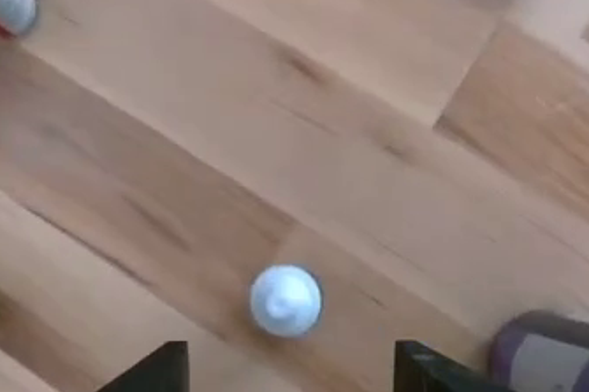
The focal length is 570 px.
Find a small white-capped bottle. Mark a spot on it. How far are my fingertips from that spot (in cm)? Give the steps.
Where the fingertips would meet: at (293, 362), depth ~ 10.9 cm
Small white-capped bottle: at (285, 299), depth ~ 13.1 cm
Forward = object depth - fingertip depth = 13.1 - 10.9 = 2.2 cm
Right of the fingertips ~ 0.0 cm
Down from the fingertips ~ -1.1 cm
Straight-line distance = sqrt(forward**2 + right**2 + down**2) = sqrt(2.2**2 + 0.0**2 + (-1.1)**2) = 2.5 cm
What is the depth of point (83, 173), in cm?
18.4
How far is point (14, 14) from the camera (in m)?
0.178
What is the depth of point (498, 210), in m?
0.165
